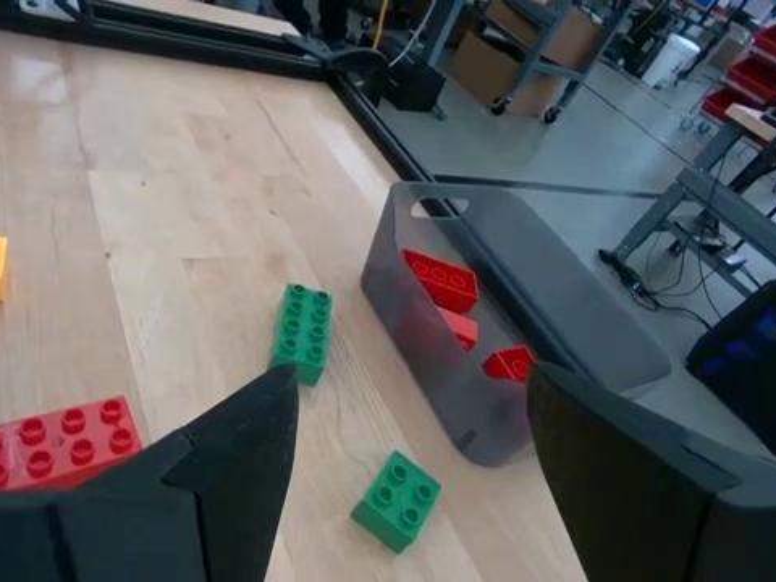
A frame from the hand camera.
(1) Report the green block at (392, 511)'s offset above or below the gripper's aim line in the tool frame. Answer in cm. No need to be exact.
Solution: You'd move 14 centimeters down.
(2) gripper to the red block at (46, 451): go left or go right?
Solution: My answer: left.
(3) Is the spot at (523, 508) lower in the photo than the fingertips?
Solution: Yes.
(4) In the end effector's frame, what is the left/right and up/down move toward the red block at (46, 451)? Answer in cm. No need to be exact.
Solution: Shift 14 centimeters left and 8 centimeters down.
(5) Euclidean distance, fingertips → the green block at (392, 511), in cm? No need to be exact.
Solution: About 18 centimeters straight-line.
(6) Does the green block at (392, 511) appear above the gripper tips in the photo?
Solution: No.
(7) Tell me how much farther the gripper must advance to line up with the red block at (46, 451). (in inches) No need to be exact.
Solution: Close to 3 inches.
